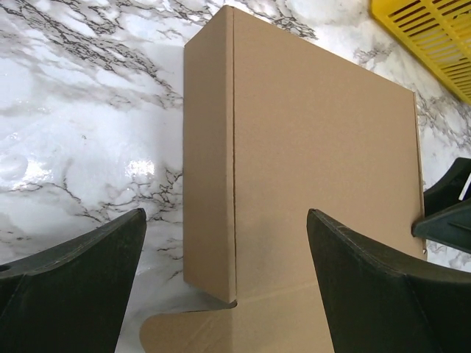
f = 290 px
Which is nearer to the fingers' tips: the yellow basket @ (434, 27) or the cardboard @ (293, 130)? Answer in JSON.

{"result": "cardboard"}

